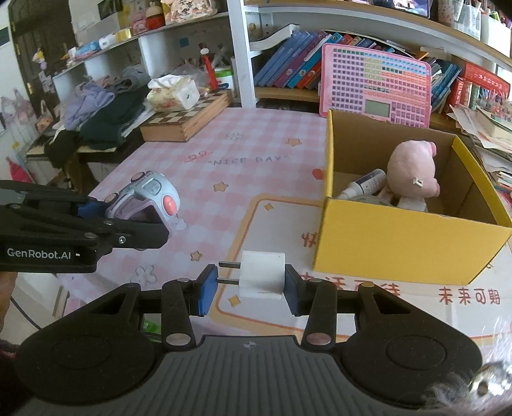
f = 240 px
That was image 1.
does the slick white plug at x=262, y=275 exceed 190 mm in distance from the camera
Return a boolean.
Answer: False
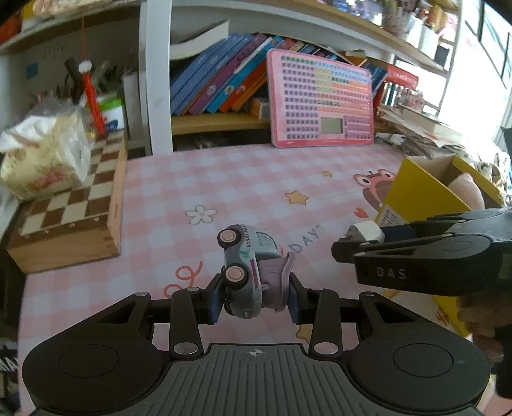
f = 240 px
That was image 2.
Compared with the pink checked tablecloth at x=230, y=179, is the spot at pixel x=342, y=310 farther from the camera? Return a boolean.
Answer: False
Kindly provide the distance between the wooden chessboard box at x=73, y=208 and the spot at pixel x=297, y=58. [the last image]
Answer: 495 mm
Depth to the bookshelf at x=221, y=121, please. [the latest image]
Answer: 460 mm
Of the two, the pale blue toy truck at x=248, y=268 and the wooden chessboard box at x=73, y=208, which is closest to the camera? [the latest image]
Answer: The pale blue toy truck
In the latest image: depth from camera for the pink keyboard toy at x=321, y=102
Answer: 481 mm
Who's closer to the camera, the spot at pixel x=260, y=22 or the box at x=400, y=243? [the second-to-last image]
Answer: The box at x=400, y=243
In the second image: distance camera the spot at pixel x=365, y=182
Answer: 418 mm
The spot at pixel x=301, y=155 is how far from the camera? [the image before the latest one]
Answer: 459 mm
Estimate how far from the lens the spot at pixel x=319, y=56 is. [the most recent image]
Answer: 467 mm
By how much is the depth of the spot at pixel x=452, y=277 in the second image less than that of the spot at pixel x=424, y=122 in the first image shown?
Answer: 400 mm
